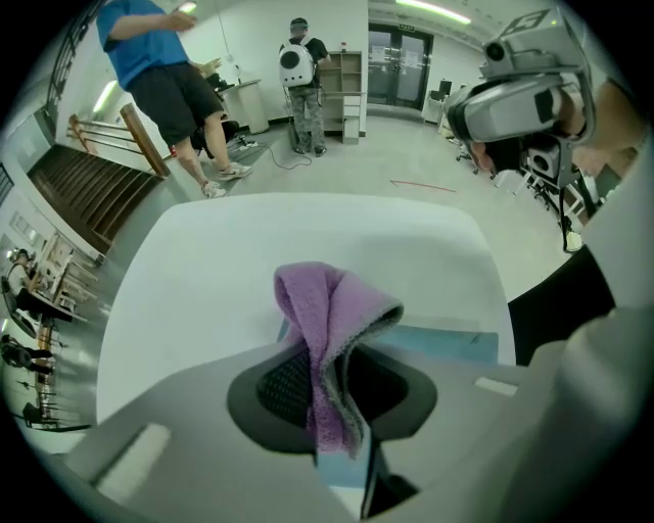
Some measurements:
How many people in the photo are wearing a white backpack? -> One person is wearing a white backpack.
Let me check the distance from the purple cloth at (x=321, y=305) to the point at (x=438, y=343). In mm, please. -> 112 mm
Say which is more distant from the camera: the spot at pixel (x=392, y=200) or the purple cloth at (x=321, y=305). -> the spot at pixel (x=392, y=200)
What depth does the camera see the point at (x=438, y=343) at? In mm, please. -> 108 mm
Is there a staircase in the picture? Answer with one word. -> Yes
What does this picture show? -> A gripper holds a piece of fabric over a white table in a large indoor space, with people and equipment in the background.
